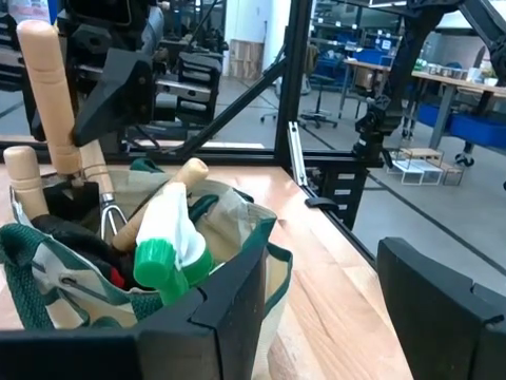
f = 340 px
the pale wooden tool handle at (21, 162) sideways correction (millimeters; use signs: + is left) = 186
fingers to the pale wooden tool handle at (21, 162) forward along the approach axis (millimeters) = 119
